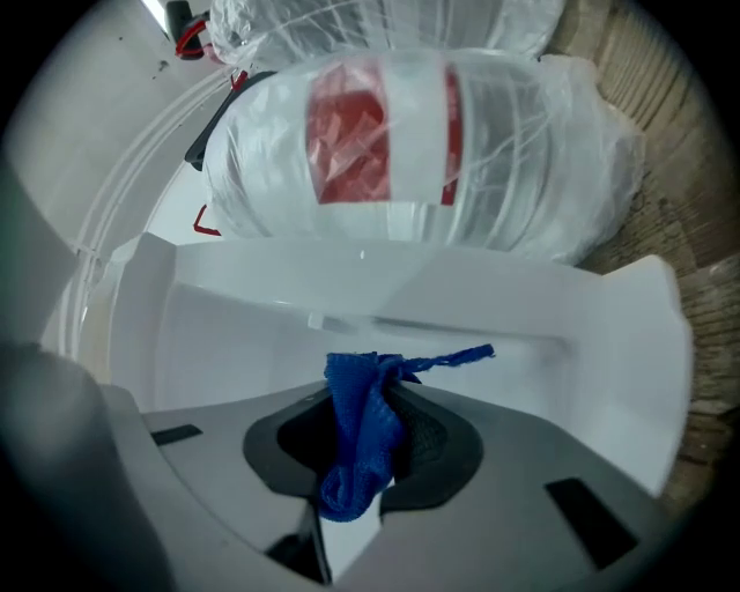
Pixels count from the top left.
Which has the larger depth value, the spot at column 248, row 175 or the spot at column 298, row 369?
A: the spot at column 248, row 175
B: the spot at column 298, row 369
B
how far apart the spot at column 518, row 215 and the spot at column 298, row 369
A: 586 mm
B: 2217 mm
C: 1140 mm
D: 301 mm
D
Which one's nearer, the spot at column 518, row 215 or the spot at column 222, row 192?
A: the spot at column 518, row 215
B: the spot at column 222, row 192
A
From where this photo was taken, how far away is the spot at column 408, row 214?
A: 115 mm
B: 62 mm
A
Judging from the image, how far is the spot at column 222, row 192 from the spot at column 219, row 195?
8 mm
